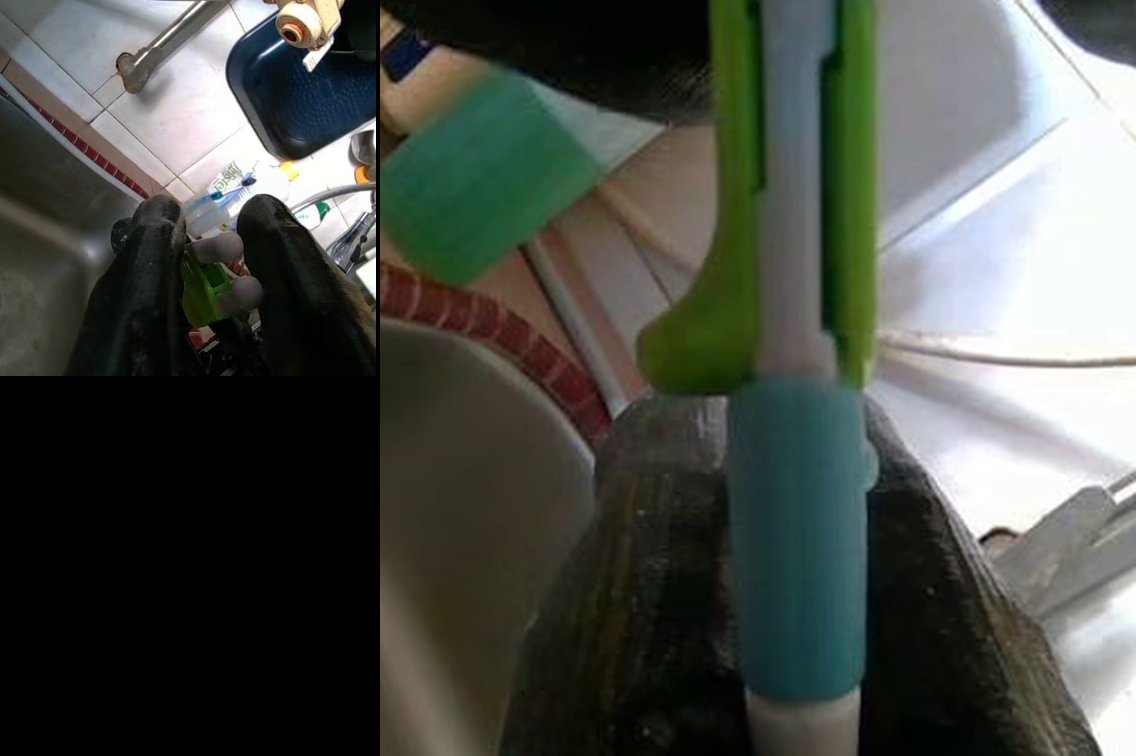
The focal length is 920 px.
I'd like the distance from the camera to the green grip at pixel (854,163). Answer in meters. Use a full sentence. The camera sees the green grip at pixel (854,163) at a depth of 0.055 metres.
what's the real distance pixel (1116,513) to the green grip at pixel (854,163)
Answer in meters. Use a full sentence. The distance separating pixel (1116,513) and the green grip at pixel (854,163) is roughly 0.393 metres.
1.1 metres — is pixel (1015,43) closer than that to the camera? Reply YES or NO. YES
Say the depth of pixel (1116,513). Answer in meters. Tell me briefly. The scene depth at pixel (1116,513) is 0.412 metres.
